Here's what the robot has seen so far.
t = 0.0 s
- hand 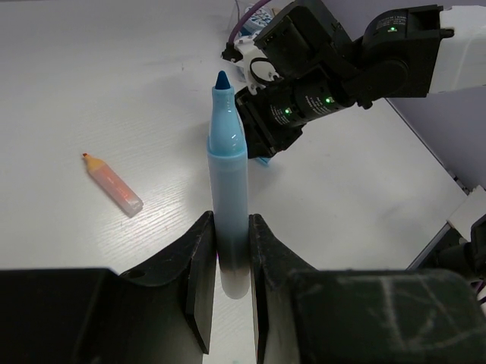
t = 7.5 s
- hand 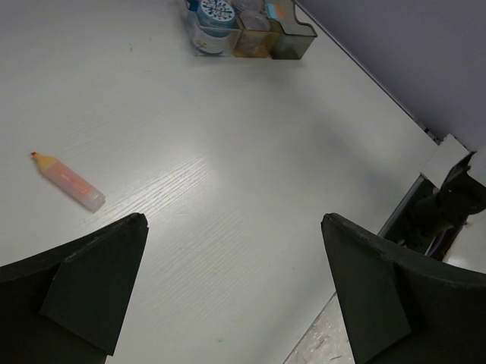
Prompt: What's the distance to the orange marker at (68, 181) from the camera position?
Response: 0.35 metres

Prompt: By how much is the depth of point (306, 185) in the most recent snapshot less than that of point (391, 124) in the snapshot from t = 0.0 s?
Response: 0.20 metres

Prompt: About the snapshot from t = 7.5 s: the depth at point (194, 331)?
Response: 0.34 metres

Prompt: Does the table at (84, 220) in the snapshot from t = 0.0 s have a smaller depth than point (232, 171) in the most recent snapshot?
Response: Yes

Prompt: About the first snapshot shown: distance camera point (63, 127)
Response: 0.40 metres

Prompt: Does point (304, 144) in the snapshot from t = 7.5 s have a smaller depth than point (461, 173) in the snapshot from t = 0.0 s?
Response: Yes

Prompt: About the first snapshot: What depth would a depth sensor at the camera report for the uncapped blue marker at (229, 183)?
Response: 0.11 metres

